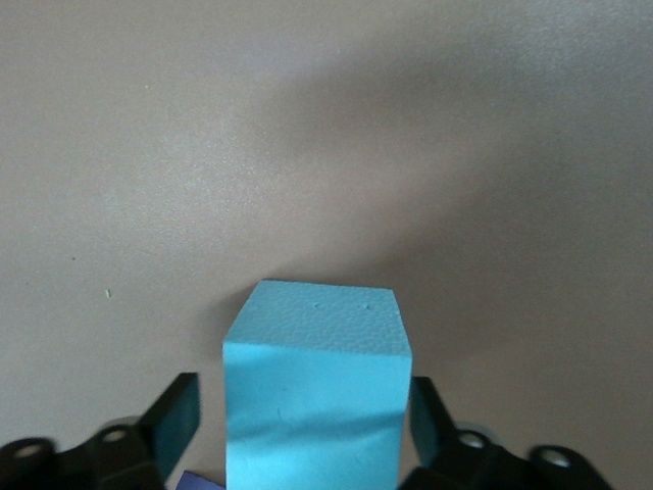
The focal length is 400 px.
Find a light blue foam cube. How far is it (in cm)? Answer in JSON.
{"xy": [318, 357], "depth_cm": 12.3}
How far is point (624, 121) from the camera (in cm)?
15.4
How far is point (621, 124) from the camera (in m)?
0.15
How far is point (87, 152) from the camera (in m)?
0.17
